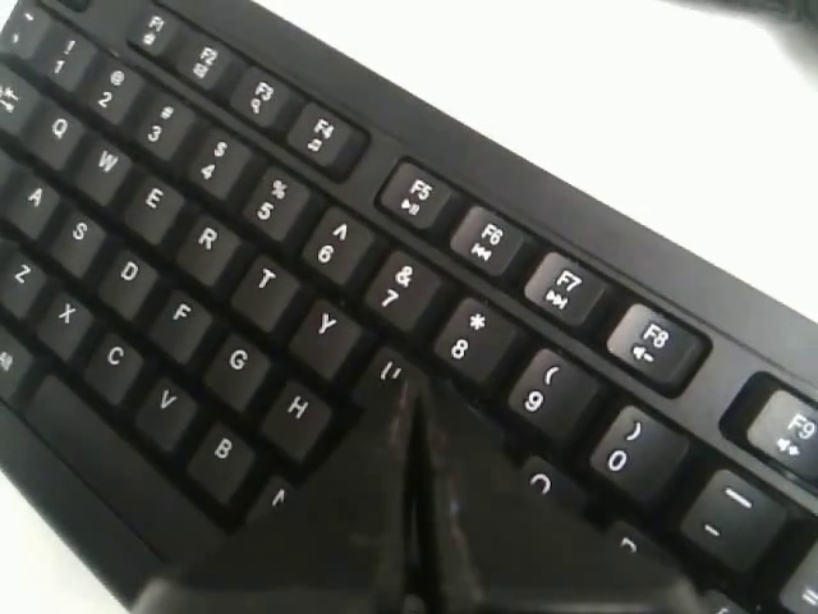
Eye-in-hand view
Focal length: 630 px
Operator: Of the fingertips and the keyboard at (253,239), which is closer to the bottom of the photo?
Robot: the fingertips
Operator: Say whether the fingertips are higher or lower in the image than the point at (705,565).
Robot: higher
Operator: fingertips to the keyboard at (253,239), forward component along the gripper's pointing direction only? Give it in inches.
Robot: about 1.9 inches
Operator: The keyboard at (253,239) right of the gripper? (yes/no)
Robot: no
